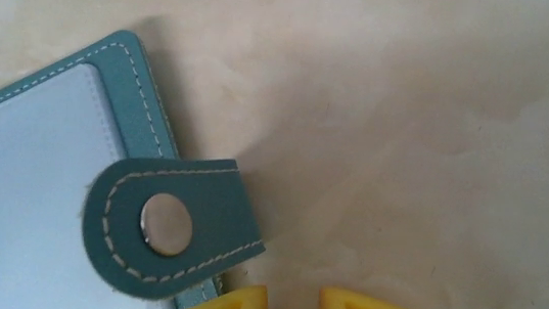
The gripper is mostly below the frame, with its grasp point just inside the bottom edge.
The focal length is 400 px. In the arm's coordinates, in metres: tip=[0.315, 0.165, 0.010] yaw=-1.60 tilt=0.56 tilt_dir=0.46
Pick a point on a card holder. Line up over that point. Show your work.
Card holder: pixel (84, 120)
Spot straight below the gripper: (296, 304)
Error right in the image ≈ -0.054 m
Error up in the image ≈ 0.044 m
Image right, in the arm's axes = (cos(yaw), sin(yaw)) = (cos(-1.60), sin(-1.60)) = (-0.029, -1.000)
Image up, in the arm's axes = (-sin(yaw), cos(yaw)) = (1.000, -0.029)
Move = error right × image right + error up × image up = -0.054 × (-0.029, -1.000) + 0.044 × (1.000, -0.029) = (0.046, 0.053) m
New position = tip + move = (0.315, 0.165) + (0.046, 0.053) = (0.361, 0.218) m
Length of the move = √(0.046² + 0.053²) = 0.070 m
Lined up already (within 0.02 m)? 0.070 ≥ 0.02, so no
